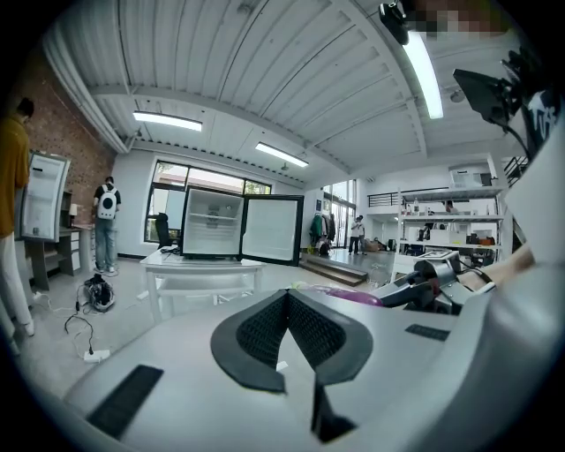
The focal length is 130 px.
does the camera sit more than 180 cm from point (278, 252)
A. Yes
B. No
B. No

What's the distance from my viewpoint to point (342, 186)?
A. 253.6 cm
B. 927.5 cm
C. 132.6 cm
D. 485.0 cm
D. 485.0 cm

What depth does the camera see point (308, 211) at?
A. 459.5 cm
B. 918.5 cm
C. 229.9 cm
A. 459.5 cm

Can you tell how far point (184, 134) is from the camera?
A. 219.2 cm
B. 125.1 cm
A. 219.2 cm

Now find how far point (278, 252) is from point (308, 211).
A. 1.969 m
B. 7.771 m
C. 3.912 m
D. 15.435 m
C. 3.912 m

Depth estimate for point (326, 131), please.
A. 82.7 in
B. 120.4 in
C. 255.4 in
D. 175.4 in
A. 82.7 in

